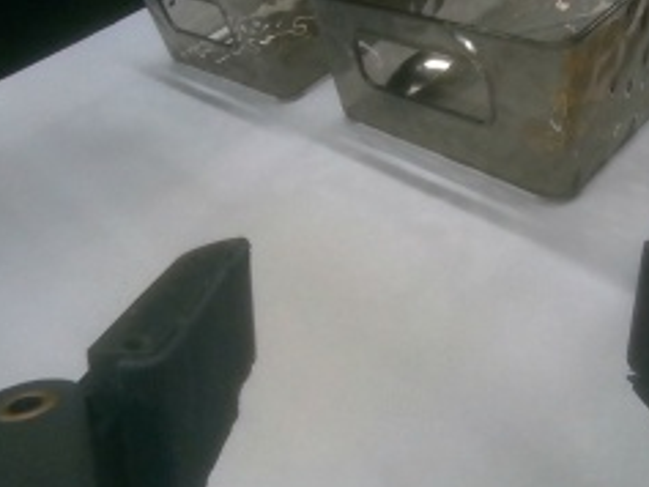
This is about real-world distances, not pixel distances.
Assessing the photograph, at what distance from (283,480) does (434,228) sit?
12.3 cm

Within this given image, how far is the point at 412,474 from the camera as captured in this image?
187 mm

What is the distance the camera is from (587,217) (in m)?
0.24

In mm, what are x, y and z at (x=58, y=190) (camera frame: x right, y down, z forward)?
(-157, -32, 373)

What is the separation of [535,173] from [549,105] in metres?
0.04

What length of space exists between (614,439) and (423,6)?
27.3 cm

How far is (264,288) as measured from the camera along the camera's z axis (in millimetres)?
266

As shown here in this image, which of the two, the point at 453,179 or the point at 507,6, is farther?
the point at 507,6

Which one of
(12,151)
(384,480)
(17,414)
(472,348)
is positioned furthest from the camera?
(12,151)

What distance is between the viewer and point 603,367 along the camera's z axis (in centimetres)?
19.3

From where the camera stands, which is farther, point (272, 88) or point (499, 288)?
point (272, 88)

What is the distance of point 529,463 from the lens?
0.585 ft

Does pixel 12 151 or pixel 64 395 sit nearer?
pixel 64 395

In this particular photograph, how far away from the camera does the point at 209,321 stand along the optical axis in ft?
0.26

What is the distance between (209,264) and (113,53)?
47.5cm

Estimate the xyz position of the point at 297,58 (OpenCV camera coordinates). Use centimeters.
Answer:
(-1.6, -11.3, 36.6)

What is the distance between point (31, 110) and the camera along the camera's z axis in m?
0.47

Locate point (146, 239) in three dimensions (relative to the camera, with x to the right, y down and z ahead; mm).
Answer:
(-89, -2, 314)

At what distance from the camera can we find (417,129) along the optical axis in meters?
0.30

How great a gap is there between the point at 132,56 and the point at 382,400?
15.43 inches

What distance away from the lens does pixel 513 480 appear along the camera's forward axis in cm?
17.6

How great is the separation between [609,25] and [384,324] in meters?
0.14

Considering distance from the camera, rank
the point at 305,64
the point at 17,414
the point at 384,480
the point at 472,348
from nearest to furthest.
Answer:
the point at 17,414 < the point at 384,480 < the point at 472,348 < the point at 305,64
